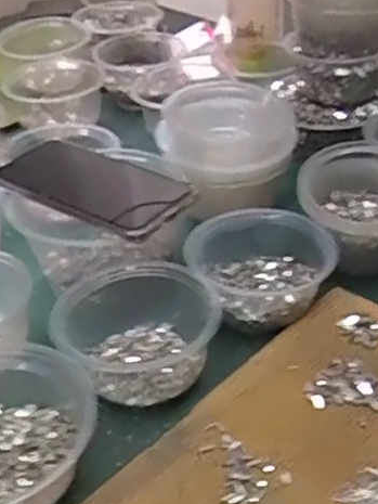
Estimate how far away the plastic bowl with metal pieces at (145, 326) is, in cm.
50.3
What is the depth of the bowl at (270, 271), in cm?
56.5
